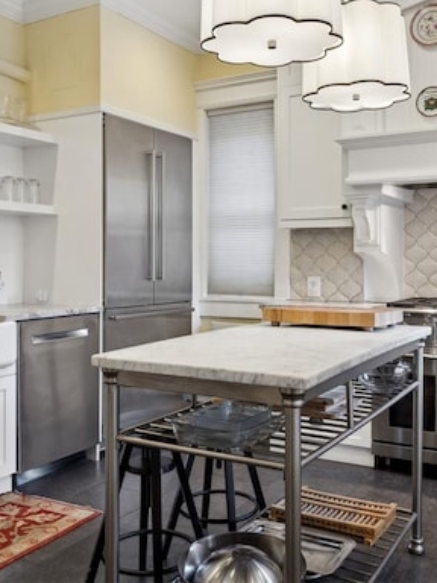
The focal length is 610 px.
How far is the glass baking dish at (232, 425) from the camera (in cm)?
177.3
